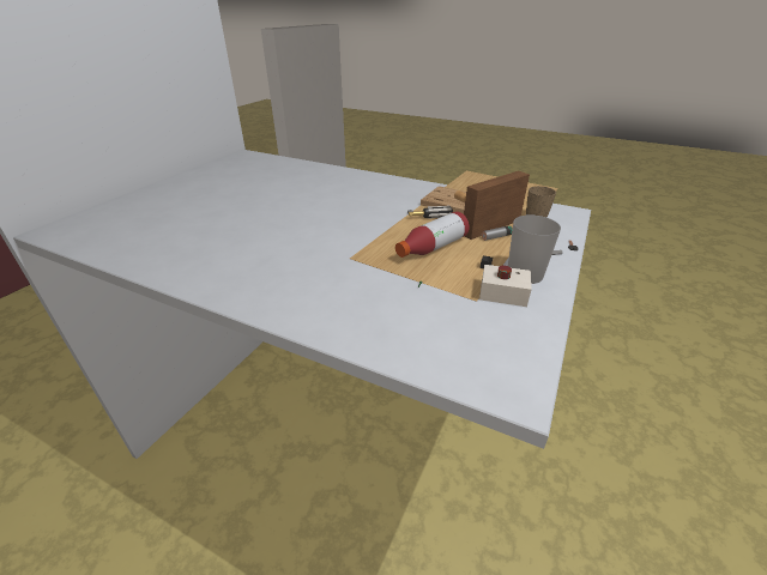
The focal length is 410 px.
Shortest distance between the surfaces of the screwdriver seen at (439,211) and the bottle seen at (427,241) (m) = 0.06
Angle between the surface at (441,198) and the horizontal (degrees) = 2
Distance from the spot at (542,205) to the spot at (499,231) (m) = 0.14
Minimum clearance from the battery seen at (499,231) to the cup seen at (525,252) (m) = 0.10
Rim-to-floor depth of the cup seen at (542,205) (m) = 0.07
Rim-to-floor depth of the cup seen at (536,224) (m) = 0.10
